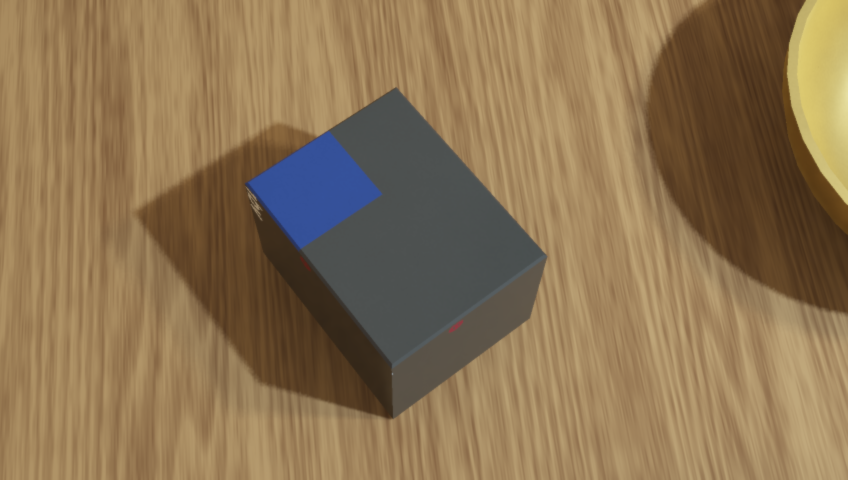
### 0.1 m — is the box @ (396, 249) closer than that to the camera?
no

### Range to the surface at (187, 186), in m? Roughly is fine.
approx. 0.37 m

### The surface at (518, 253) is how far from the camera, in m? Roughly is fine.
approx. 0.30 m

